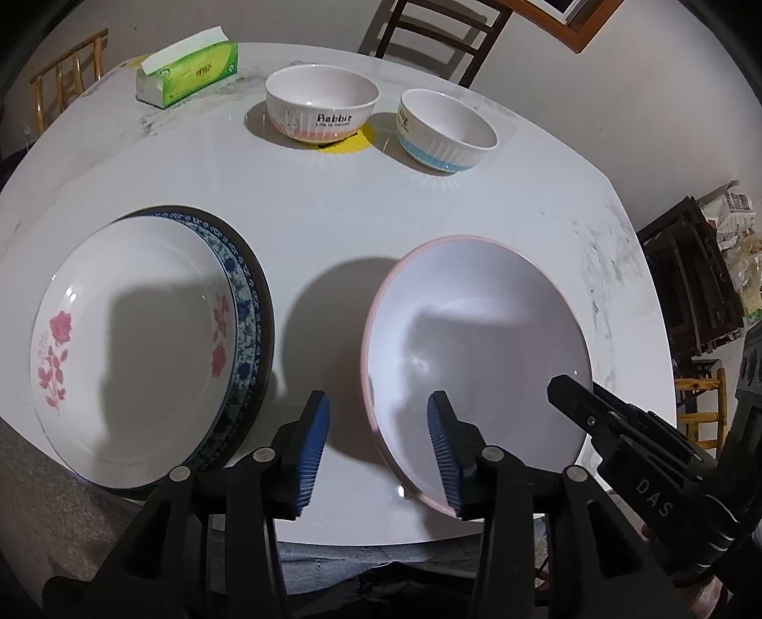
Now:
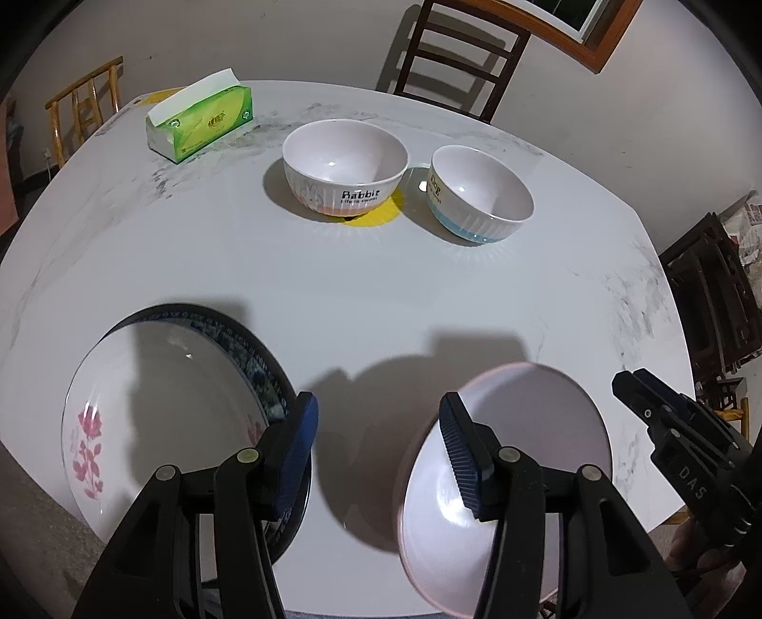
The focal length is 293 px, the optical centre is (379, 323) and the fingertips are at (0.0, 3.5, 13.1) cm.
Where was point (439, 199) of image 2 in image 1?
[407, 128]
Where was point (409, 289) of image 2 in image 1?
[377, 203]
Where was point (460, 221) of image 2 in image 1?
[426, 146]
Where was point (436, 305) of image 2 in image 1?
[401, 220]
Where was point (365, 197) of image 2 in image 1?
[338, 121]
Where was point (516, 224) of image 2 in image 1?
[480, 151]
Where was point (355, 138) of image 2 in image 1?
[331, 82]
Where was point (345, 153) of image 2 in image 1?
[322, 95]
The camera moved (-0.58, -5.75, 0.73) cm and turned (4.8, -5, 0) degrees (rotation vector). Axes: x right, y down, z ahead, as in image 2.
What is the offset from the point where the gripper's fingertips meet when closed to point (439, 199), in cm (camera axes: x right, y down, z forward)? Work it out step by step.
In image 1: (407, 128)
Lens distortion: too large to triangulate
Depth: about 24.3 cm
Right of the camera: about 5.4 cm
Down from the camera: about -11.2 cm
From the fingertips = (right, down, depth) - fingertips = (5.4, -11.2, 24.3) - (0.0, 3.5, 13.1) = (5.4, -14.7, 11.2) cm
Would the fingertips close on that exact spot? no
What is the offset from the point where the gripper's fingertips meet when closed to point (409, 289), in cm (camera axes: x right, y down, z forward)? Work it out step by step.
In image 1: (377, 203)
Lens distortion: too large to triangulate
Depth: about 24.9 cm
Right of the camera = (x - centre x) * depth / focal length = (409 - 379) * 24.9 / 293 = 2.5 cm
Down from the camera = (y - centre y) * depth / focal length = (289 - 323) * 24.9 / 293 = -2.9 cm
From the fingertips = (right, down, depth) - fingertips = (2.5, -2.9, 24.9) - (0.0, 3.5, 13.1) = (2.5, -6.4, 11.8) cm
Would the fingertips close on that exact spot? no
